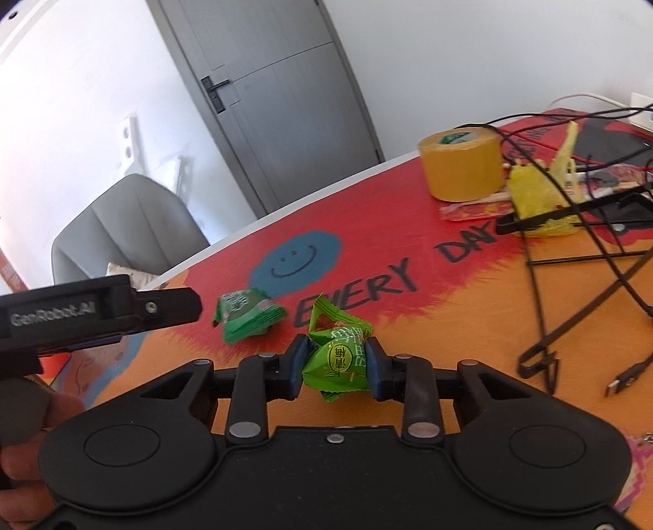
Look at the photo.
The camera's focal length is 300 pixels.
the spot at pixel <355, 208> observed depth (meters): 0.320
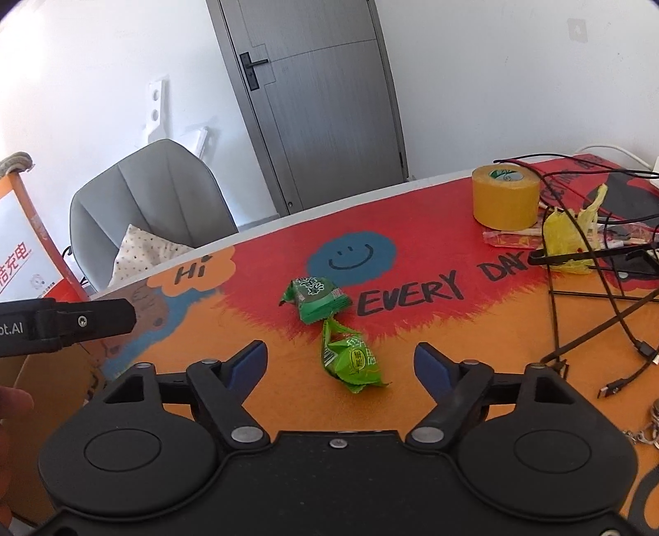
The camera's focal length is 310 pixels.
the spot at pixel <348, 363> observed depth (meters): 0.187
